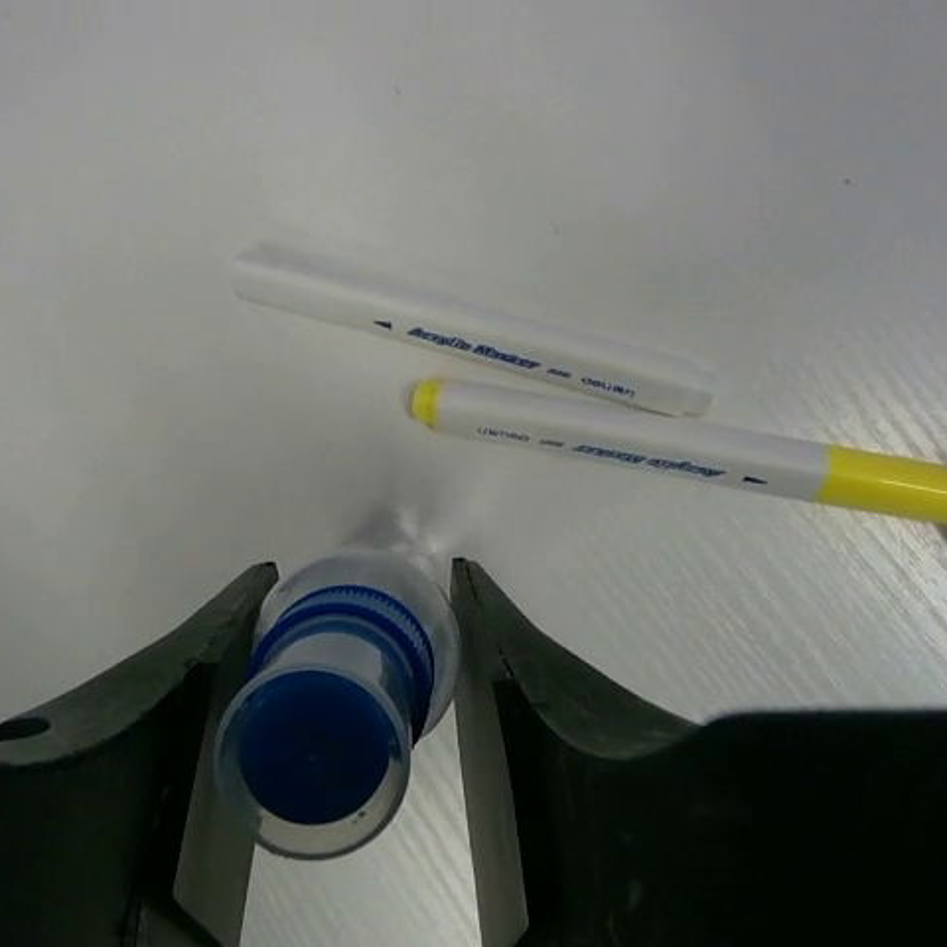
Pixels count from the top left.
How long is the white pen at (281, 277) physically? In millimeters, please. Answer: 123 mm.
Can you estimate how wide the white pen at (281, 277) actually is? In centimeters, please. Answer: 1.3 cm.
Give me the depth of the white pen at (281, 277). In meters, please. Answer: 0.202 m.
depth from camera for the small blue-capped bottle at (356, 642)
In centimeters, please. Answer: 10.2 cm.
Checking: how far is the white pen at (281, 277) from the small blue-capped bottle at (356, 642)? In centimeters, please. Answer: 12.7 cm.
